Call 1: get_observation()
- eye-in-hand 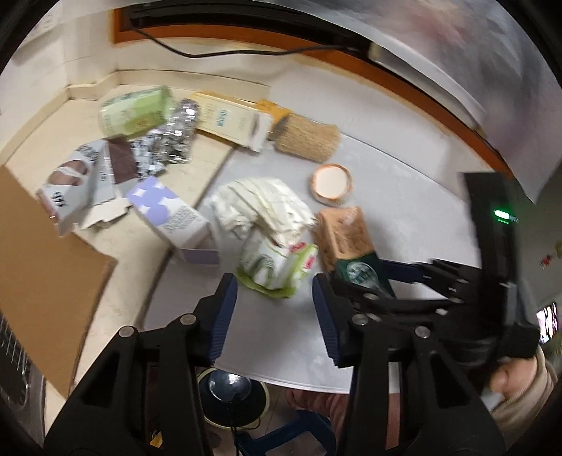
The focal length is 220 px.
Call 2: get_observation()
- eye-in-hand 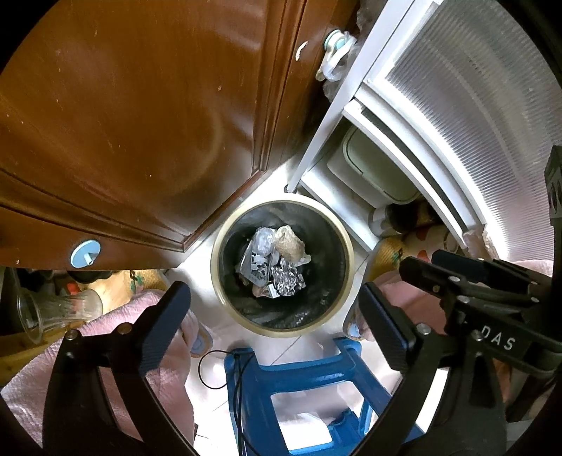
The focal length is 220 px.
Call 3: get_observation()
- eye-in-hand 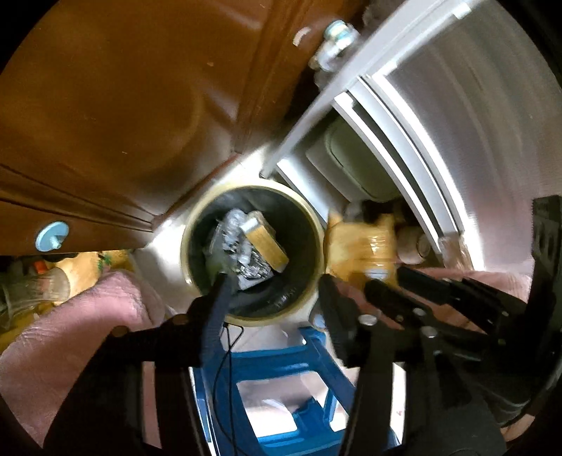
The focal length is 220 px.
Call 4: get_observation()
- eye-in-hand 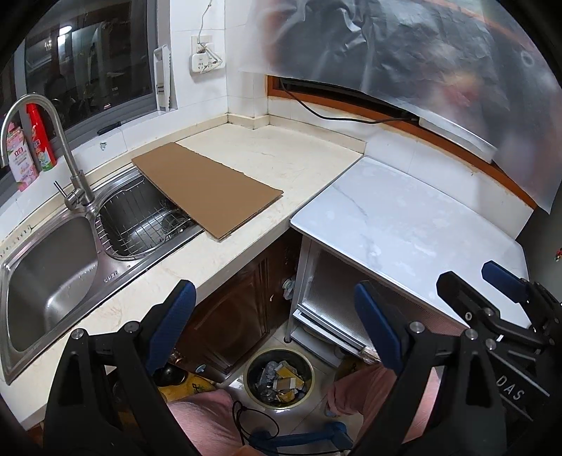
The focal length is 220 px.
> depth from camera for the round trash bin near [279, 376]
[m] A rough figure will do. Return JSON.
{"estimate_m": 0.71}
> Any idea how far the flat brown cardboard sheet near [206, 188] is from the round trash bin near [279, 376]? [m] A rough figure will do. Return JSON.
{"estimate_m": 0.75}
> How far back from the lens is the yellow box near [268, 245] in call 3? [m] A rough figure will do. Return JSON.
{"estimate_m": 0.45}
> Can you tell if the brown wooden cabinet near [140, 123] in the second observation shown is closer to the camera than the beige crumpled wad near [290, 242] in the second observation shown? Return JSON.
{"estimate": true}
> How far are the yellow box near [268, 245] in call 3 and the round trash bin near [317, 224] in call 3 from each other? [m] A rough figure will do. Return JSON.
{"estimate_m": 0.13}
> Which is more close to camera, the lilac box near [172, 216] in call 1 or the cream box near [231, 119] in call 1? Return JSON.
{"estimate": "lilac box"}
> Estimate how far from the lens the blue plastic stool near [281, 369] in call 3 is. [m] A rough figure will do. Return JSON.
{"estimate_m": 0.40}
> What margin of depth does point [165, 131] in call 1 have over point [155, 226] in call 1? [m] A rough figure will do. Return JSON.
{"estimate_m": 0.05}
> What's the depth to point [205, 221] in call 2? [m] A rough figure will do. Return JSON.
{"estimate_m": 0.46}
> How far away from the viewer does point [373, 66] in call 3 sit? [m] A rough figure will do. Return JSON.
{"estimate_m": 0.17}
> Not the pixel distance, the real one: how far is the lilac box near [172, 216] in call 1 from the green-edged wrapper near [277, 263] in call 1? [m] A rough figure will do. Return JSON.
{"estimate_m": 0.10}
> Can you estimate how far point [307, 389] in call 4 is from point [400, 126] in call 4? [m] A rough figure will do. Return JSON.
{"estimate_m": 0.90}
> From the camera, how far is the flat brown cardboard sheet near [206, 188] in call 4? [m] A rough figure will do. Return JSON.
{"estimate_m": 0.46}
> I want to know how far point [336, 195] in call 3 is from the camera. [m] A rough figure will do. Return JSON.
{"estimate_m": 0.52}
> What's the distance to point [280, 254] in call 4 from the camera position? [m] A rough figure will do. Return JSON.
{"estimate_m": 0.50}
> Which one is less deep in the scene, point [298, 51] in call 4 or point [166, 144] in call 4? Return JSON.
{"estimate": "point [298, 51] in call 4"}
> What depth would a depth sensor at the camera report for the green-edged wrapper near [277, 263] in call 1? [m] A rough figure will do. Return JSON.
{"estimate_m": 0.19}
